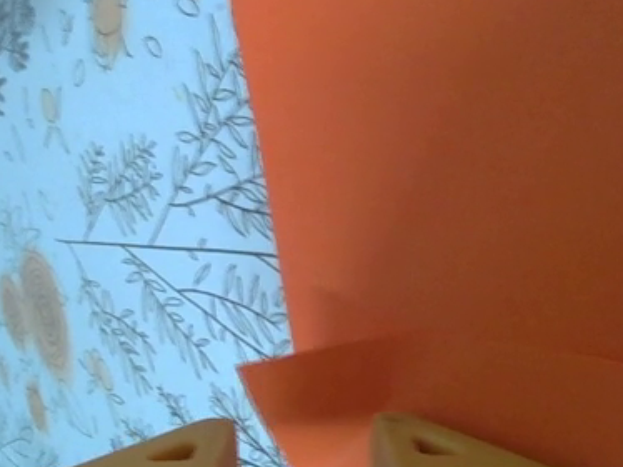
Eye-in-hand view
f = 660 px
What's the 3D distance the point at (560, 354) to the point at (230, 337)? Tell me briefly. 7.1 cm
Please determine how far apart the point at (520, 54) and the point at (343, 441) are. Tell me briefly. Estimated: 6.0 cm.
Give me the depth of the point at (520, 54). Tell me briefly. Approximately 6.8 cm.
How much distance lies between the point at (172, 424) and the point at (24, 92), point to point? Tell me briefly. About 10.8 cm apart.
Say the depth of the point at (230, 337). Tell me briefly. Approximately 12.9 cm.
Is the point at (420, 24) or is the point at (172, 424) the farther one from the camera? Tell me briefly. The point at (172, 424) is more distant.
How much distance separates the camera from the point at (343, 441)? Tell me briefly. About 9.7 cm from the camera.
